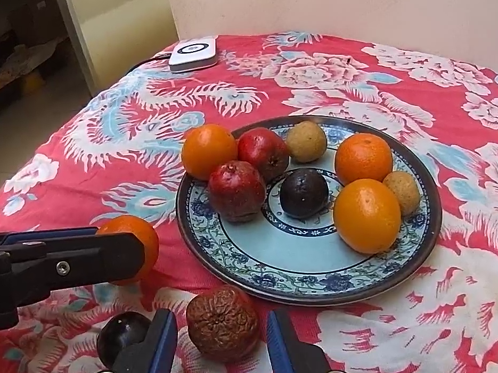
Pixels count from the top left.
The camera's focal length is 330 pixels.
What 3D move in camera directions (left/right, up/down, forward/back) takes the wrinkled red fruit at (236, 184) to the position of the wrinkled brown fruit at (221, 316)? (Unit: cm)
Left 0.7cm, down 5.5cm and back 3.8cm.

Assuming the patterned plate at (283, 258) stays put, should the wrinkled brown fruit at (221, 316) be carried down or up in the picture to reach it?
Up.

Is the wrinkled red fruit at (236, 184) wider than 4cm across? (yes/no)
No.

Does the wrinkled brown fruit at (221, 316) come in narrower than 4cm? (yes/no)
Yes.

